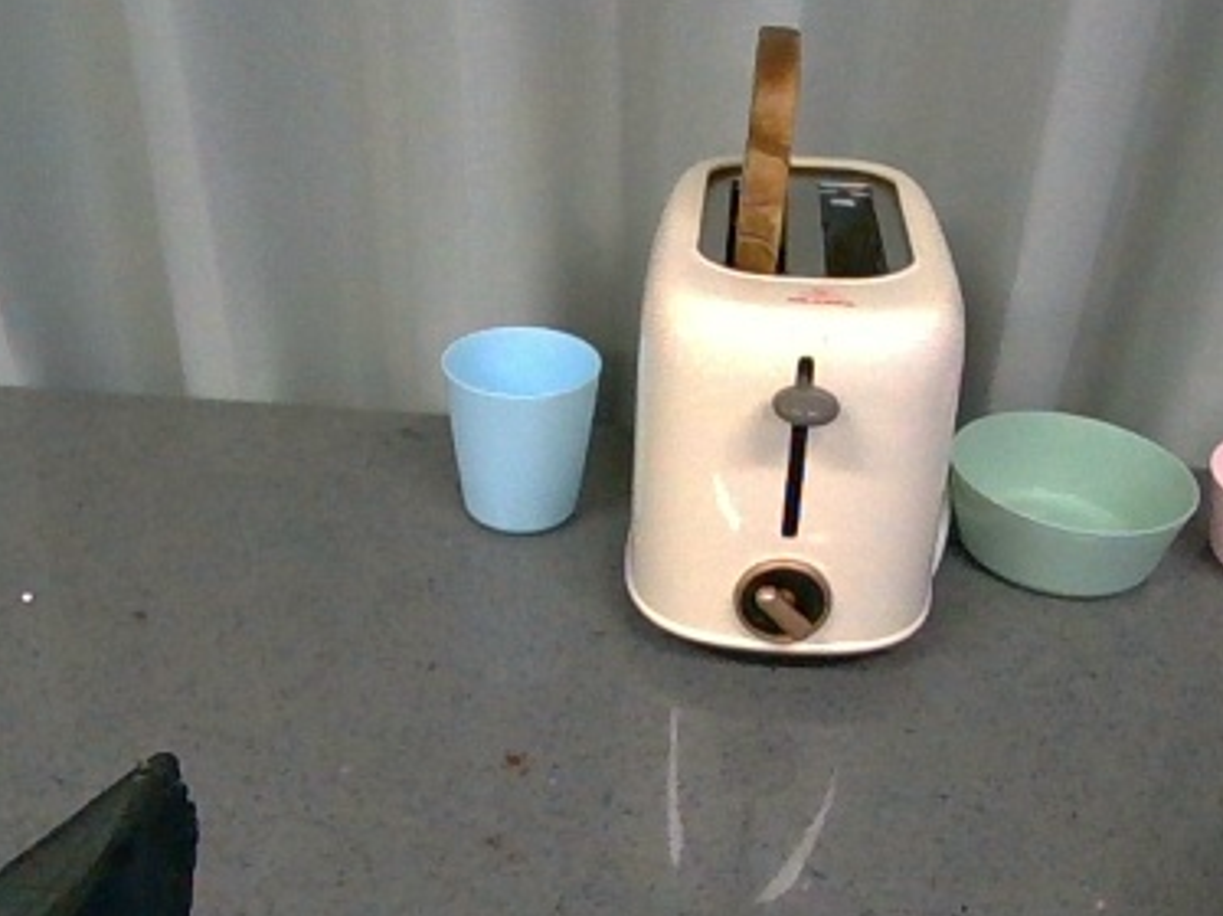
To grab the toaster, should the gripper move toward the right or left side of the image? Right
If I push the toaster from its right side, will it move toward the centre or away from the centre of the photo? Toward the centre
